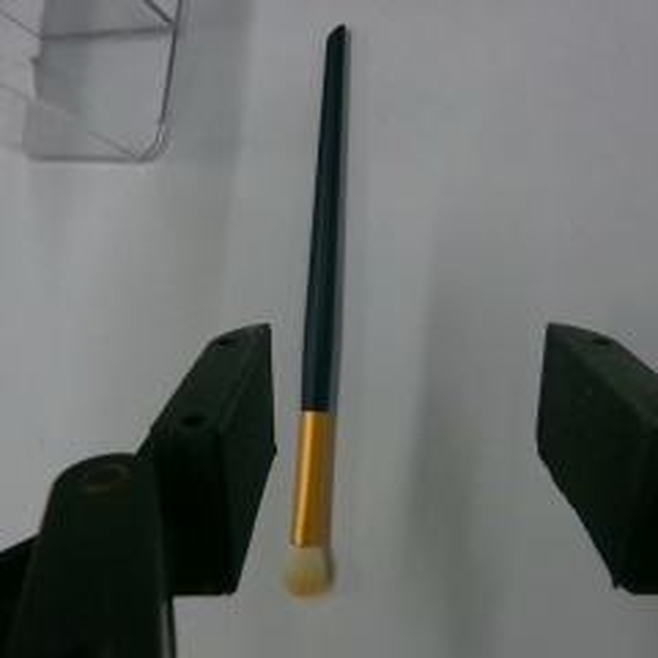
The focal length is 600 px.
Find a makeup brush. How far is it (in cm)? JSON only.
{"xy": [308, 566], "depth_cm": 16.2}
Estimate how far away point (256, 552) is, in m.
0.170
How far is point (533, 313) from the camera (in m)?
0.150
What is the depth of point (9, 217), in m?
0.208
